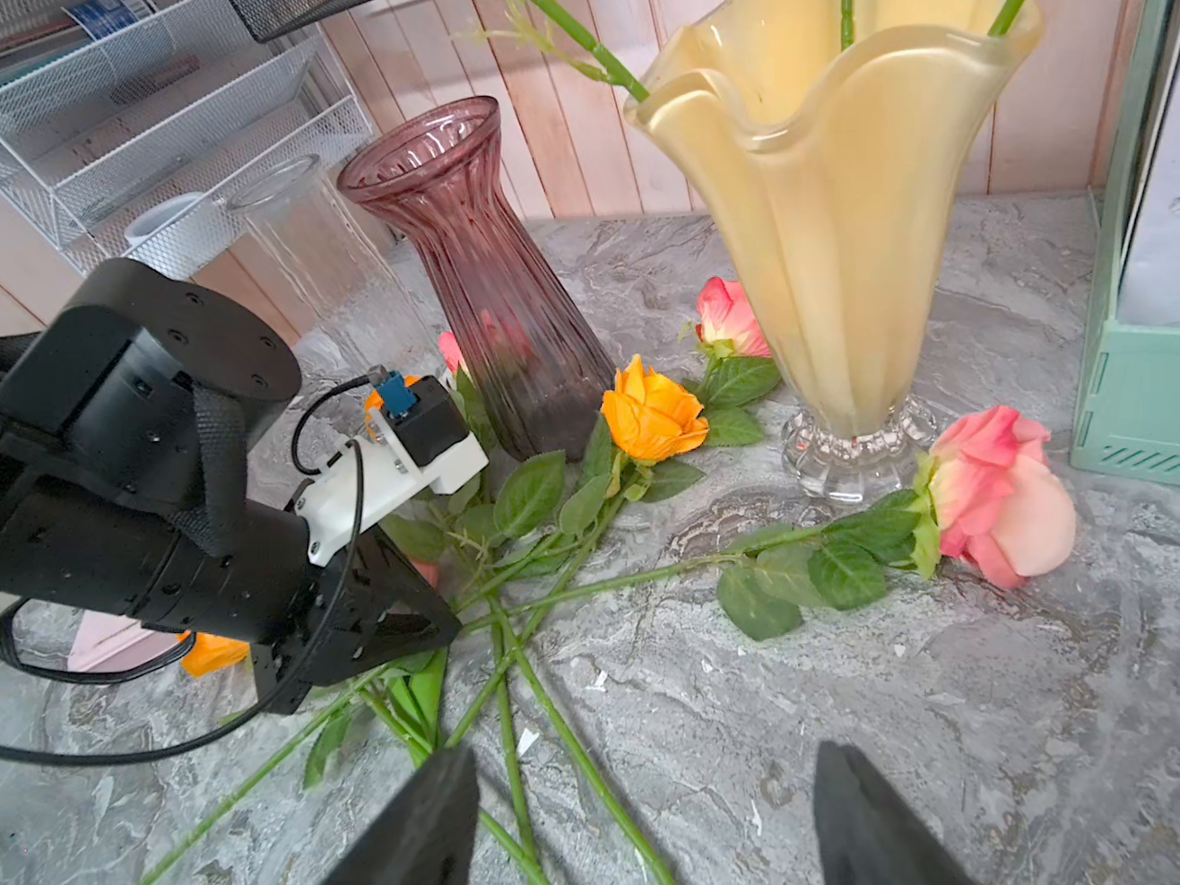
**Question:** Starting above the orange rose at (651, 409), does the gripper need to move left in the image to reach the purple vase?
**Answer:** yes

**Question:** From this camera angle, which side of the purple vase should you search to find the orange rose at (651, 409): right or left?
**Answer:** right

